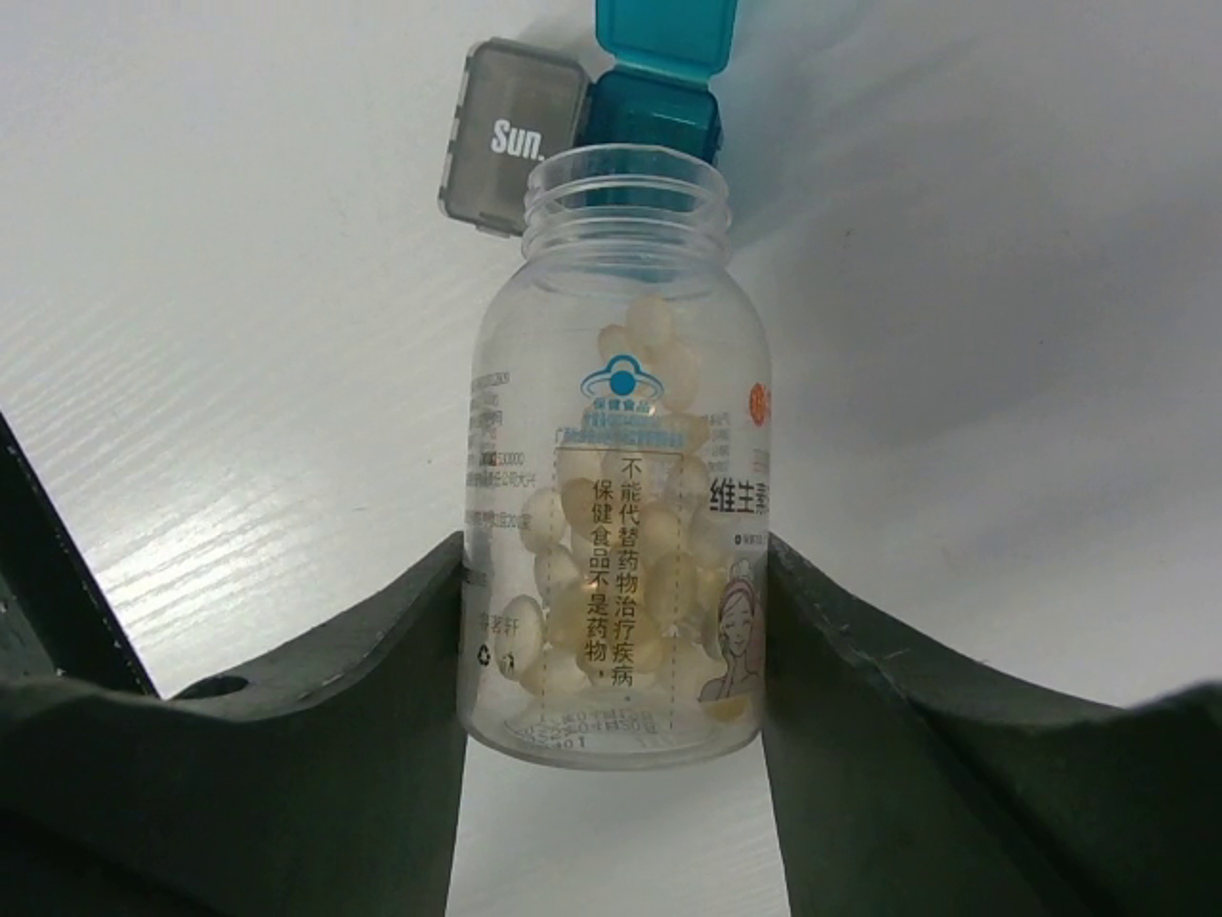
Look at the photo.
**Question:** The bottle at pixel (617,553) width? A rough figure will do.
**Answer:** about 2 in

